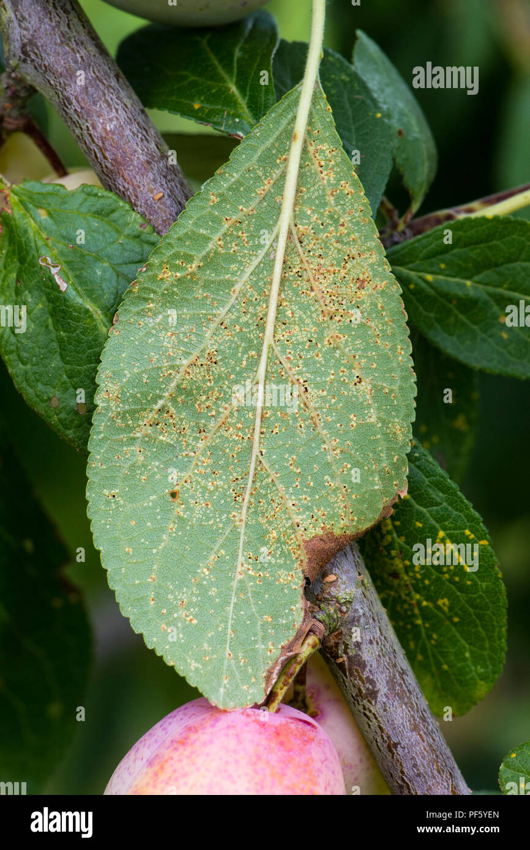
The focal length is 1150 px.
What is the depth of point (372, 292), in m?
0.169
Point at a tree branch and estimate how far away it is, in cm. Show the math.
Position in the image: (381, 682)
Edges: (328, 564), (431, 794)
Apparent size = √((431 - 328)² + (794 - 564)²) = 252 px
Physical size ≈ 3.9 cm
Depth = focal length × physical size / apparent size = 1150 × 3.9 / 252 = 17.8 cm
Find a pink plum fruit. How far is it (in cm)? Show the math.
Position in the image: (231, 754)
Edges: (122, 759), (334, 752)
Apparent size = √((334 - 122)² + (759 - 752)²) = 212 px
Physical size ≈ 3.1 cm
Depth = focal length × physical size / apparent size = 1150 × 3.1 / 212 = 16.8 cm
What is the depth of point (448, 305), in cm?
21.2
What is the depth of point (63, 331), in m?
0.177
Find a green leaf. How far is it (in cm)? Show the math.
Position in the image: (198, 411)
Edges: (194, 683), (317, 93)
Apparent size = √((317 - 194)² + (683 - 93)²) = 603 px
Physical size ≈ 8.8 cm
Depth = focal length × physical size / apparent size = 1150 × 8.8 / 603 = 16.8 cm
